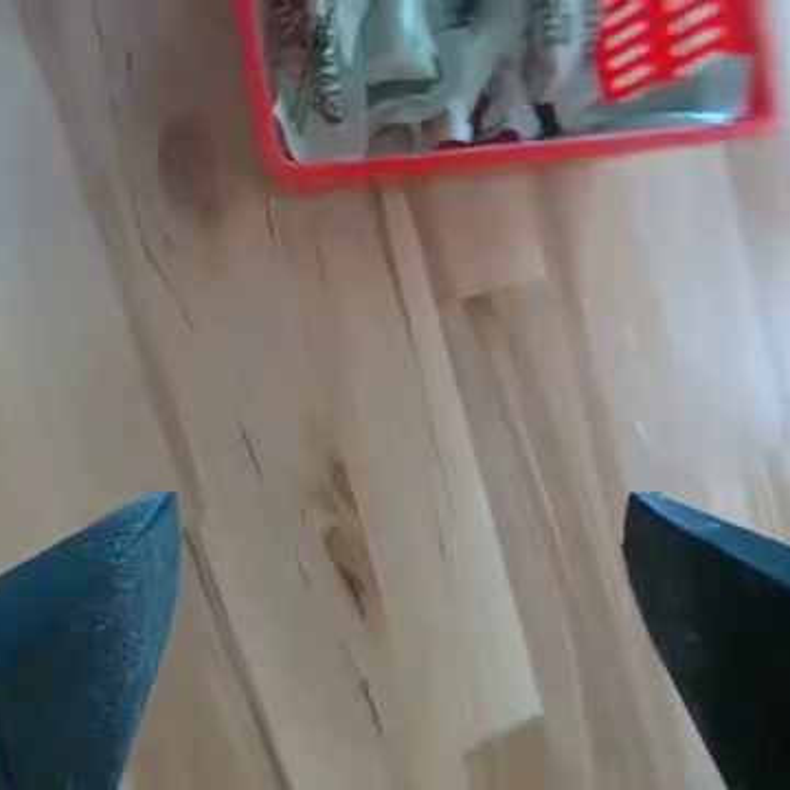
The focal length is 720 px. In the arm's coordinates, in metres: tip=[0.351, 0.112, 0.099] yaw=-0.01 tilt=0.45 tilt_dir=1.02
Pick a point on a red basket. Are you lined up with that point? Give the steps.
Red basket: at (663, 34)
Where the gripper would land: (289, 467)
Offset right in the image ≈ 0.114 m
Offset up in the image ≈ 0.136 m
Image right, in the arm's axes = (cos(yaw), sin(yaw)) = (cos(-0.01), sin(-0.01)) = (1.000, -0.010)
Image up, in the arm's axes = (-sin(yaw), cos(yaw)) = (0.010, 1.000)
Move = offset right · image right + offset up · image up = 0.114 · (1.000, -0.010) + 0.136 · (0.010, 1.000) = (0.115, 0.135) m
Target = tip + move = (0.351, 0.112) + (0.115, 0.135) = (0.466, 0.247) m
Distance to move = √(0.115² + 0.135²) = 0.177 m
Lined up (within 0.02 m)? 0.177 ≥ 0.02, so no
